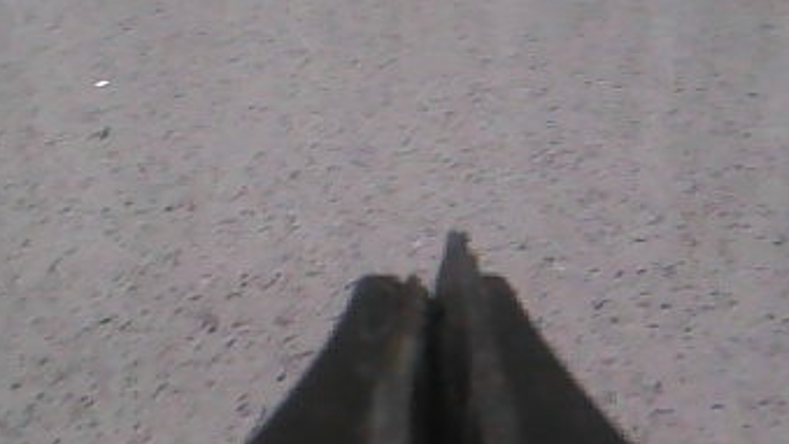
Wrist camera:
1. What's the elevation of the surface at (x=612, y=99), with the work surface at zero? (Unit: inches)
About 0.0 in.
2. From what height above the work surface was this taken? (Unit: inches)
About 7.8 in.
